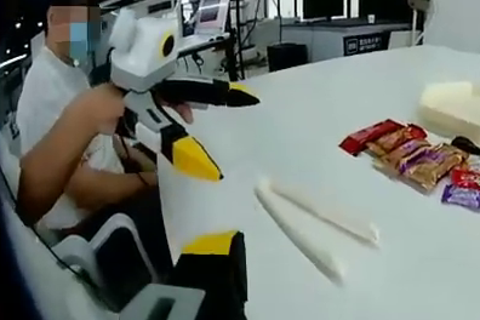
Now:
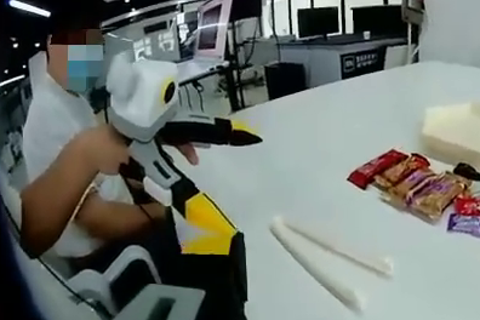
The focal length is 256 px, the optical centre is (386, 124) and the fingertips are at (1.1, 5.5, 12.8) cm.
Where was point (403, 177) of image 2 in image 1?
[397, 145]
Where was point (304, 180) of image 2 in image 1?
[296, 144]
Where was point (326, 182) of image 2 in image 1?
[318, 148]
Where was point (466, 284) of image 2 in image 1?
[459, 260]
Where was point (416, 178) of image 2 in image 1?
[411, 147]
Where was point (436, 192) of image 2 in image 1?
[432, 161]
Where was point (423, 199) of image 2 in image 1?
[417, 167]
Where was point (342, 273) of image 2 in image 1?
[326, 241]
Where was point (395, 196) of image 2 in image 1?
[388, 164]
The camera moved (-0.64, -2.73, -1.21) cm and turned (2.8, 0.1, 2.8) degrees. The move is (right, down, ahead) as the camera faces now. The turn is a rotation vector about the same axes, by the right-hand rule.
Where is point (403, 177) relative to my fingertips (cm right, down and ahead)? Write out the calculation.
Same point in image 1: (397, 145)
Lens distortion: small
Corrected for the turn = (397, 145) rotated by (-2.8, -0.1, -2.8) degrees = (398, 157)
Parallax in y = 157 − 177 = -20 px
Pixels from centre = 157 − 124 = 33 px
Depth = (focal length × move down − pixels from centre × move ahead) / parallax = (256 × (-2.73) − 33 × (-1.21)) / (-20) = (-698.88 − (-39.93)) / (-20) = -658.95 / (-20) = 32.9 cm
Right of the camera = (x − centre x) × depth / focal length = (403 − 386) × 32.9 / 256 = 2.2 cm
Down from the camera = (y − centre y) × depth / focal length = (177 − 124) × 32.9 / 256 = 6.8 cm
From the fingertips = (right, down, depth) − fingertips = (2.2, 6.8, 32.9) − (1.1, 5.5, 12.8) = (1.1, 1.3, 20.1) cm
Between the fingers? no
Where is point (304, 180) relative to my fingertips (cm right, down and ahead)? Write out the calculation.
Same point in image 1: (296, 144)
Lens distortion: small
Corrected for the turn = (296, 144) rotated by (-2.8, -0.1, -2.8) degrees = (296, 161)
Parallax in y = 161 − 180 = -19 px
Pixels from centre = 161 − 124 = 37 px
Depth = (focal length × move down − pixels from centre × move ahead) / parallax = (256 × (-2.73) − 37 × (-1.21)) / (-19) = (-698.88 − (-44.77)) / (-19) = -654.11 / (-19) = 34.4 cm
Right of the camera ≈ -11.6 cm
Down from the camera ≈ 7.8 cm
From the fingertips = (right, down, depth) − fingertips = (-11.6, 7.8, 34.4) − (1.1, 5.5, 12.8) = (-12.7, 2.3, 21.6) cm
Between the fingers? no
